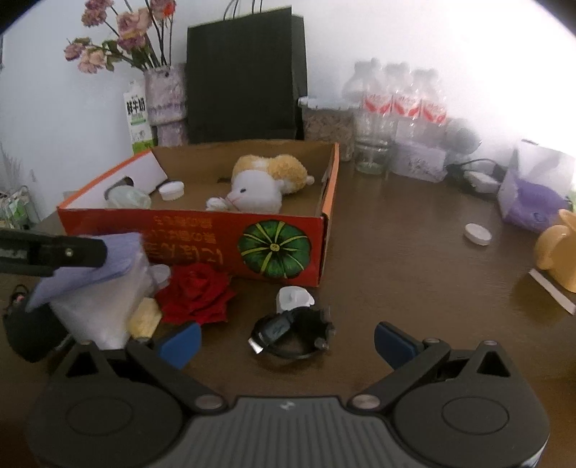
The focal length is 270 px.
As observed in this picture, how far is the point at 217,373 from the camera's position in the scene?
0.170 meters

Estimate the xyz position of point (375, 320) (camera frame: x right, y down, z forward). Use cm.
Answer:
(7.0, 4.9, 20.5)

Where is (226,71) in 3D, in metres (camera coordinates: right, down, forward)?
(-0.128, -0.388, 0.443)

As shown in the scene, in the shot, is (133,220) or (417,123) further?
(417,123)

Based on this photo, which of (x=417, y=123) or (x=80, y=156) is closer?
(x=417, y=123)

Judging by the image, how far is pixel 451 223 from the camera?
1.064 feet

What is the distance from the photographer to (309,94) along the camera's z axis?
0.531 m

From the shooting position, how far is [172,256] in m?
0.240

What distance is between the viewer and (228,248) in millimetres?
219

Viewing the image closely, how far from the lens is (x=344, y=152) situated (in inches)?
19.64

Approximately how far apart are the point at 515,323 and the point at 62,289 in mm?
373

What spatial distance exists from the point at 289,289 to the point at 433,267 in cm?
15.6

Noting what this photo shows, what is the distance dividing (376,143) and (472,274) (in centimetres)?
32.2

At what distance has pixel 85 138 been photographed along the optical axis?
2.476 feet

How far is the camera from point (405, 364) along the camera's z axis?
0.234ft

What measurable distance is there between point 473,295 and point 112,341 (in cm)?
31.8

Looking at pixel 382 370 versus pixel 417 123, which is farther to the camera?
pixel 417 123

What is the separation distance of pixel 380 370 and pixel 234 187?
9.72 inches

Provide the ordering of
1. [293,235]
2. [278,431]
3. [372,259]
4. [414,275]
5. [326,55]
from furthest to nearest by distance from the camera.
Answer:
[326,55], [372,259], [414,275], [293,235], [278,431]

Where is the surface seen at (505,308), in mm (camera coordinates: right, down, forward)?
(216, 49, 200)

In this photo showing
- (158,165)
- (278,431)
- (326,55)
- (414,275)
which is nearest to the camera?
(278,431)

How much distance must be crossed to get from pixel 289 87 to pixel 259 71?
0.072m

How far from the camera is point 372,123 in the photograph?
0.466m
